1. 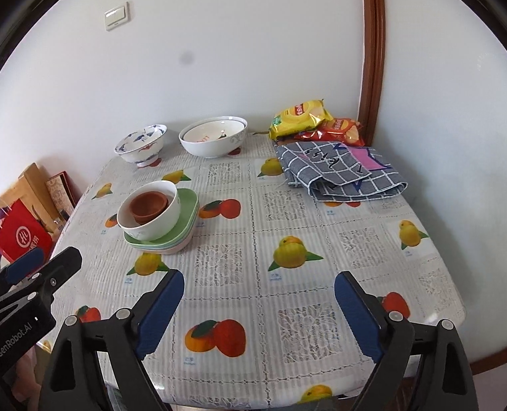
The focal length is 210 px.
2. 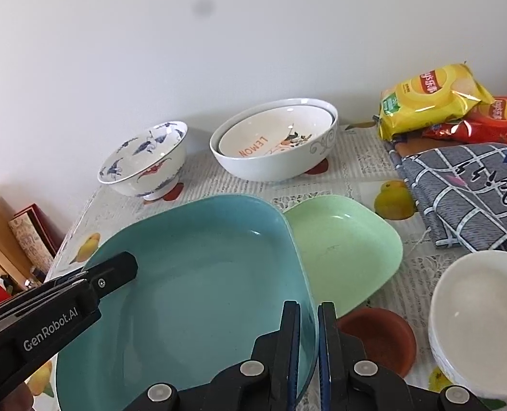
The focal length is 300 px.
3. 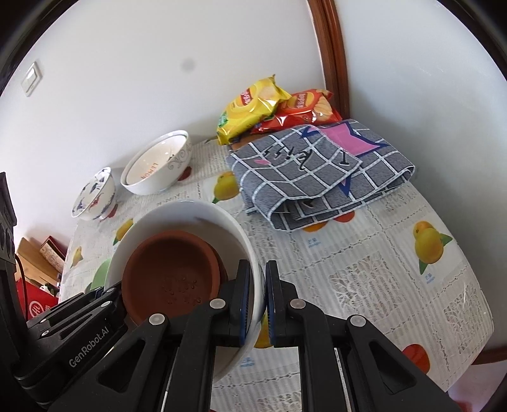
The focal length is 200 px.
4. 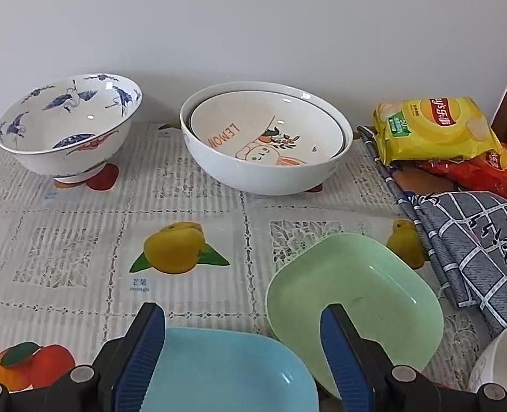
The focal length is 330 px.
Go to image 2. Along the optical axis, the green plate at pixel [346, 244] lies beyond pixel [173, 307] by 5.9 inches.
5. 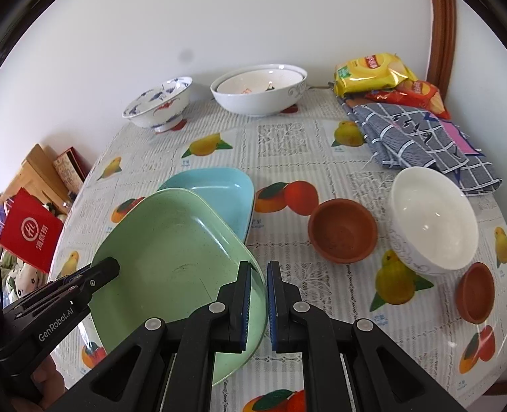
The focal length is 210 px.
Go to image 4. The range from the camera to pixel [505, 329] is 8.0 inches.
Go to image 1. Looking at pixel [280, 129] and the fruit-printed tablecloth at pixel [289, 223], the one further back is pixel [280, 129].
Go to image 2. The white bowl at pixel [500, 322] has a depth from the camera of 6.7 inches.
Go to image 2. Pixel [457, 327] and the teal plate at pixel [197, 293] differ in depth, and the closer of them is the teal plate at pixel [197, 293].
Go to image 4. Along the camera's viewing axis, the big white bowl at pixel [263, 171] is 11.7 inches out.
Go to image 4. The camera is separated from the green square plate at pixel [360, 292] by 11.2 inches.
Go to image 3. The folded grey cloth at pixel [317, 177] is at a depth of 10.7 inches.
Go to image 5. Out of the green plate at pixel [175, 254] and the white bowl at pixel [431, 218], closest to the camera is the green plate.
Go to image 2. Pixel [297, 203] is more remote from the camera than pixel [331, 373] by 11.9 inches.
